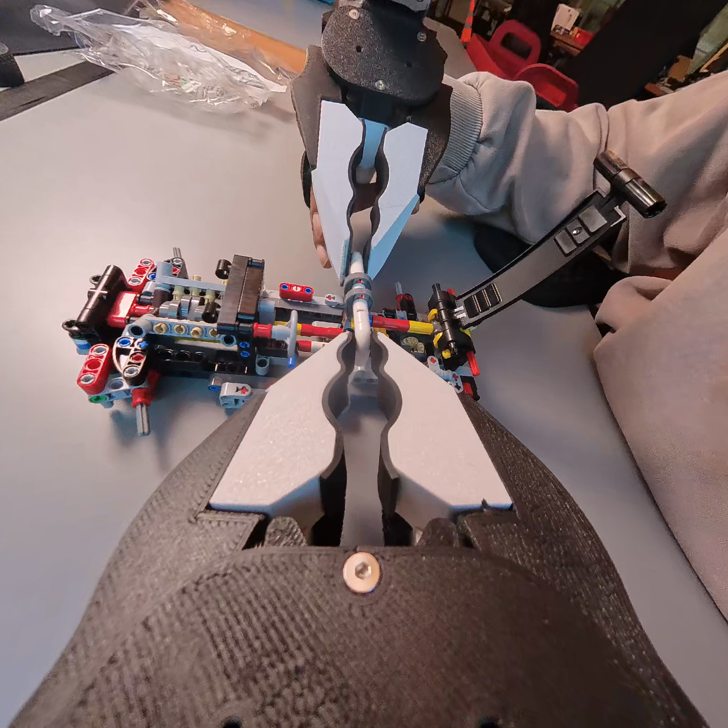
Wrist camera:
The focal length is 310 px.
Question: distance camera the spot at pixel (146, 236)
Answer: Approximately 228 mm.

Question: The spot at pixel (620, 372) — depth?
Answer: Approximately 257 mm.

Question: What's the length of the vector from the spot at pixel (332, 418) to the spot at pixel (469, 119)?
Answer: Approximately 292 mm.

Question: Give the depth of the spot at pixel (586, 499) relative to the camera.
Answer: Approximately 202 mm.

